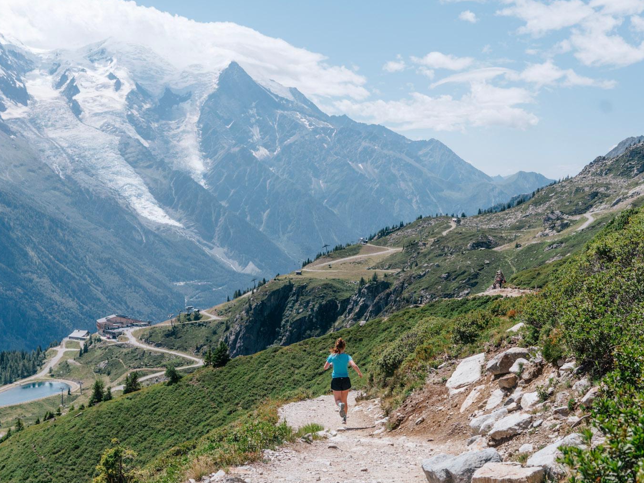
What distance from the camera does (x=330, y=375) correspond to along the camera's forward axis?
157 feet

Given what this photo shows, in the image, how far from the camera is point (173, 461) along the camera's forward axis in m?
20.8

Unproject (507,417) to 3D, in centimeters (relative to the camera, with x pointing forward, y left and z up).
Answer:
(1458, -524, -498)

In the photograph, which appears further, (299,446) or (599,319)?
(299,446)

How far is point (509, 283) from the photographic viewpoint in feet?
184

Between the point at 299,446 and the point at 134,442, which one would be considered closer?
the point at 299,446

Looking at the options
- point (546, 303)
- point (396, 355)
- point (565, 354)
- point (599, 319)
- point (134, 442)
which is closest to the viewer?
point (599, 319)

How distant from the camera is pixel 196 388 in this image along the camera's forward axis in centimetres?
6050

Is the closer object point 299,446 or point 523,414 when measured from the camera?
point 523,414

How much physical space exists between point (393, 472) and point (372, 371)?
1675 cm

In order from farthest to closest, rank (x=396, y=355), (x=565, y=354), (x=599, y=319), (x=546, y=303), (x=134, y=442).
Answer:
1. (x=134, y=442)
2. (x=396, y=355)
3. (x=546, y=303)
4. (x=565, y=354)
5. (x=599, y=319)

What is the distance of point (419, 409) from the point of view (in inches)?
866

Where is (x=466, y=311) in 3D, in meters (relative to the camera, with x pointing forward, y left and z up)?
(41.44, -11.58, -5.64)

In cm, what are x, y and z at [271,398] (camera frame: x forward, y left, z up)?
(4622, 448, -1401)

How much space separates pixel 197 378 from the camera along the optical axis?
63.0 m

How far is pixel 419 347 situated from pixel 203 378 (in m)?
40.5

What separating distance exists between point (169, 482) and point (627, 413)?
494 inches

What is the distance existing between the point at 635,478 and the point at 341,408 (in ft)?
57.3

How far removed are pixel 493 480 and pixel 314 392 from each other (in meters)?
32.8

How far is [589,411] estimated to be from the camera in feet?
38.3

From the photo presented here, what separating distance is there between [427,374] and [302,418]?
22.4 ft

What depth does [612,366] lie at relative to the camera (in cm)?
1329

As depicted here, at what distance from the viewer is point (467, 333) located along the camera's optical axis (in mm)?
27435
